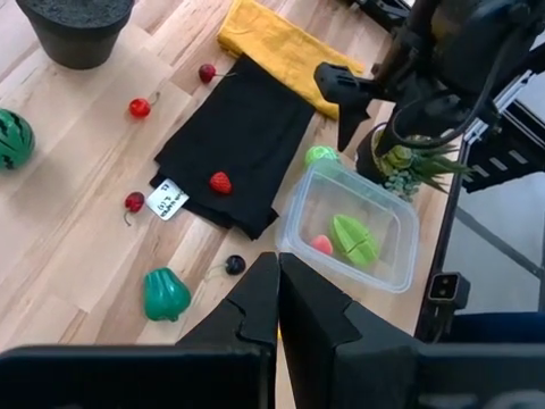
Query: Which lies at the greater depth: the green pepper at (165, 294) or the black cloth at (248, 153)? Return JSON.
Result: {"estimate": "black cloth"}
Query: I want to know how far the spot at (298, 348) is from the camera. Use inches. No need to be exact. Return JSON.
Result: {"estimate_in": 3}
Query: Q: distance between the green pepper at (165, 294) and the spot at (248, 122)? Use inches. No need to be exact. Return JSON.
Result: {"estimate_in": 10}
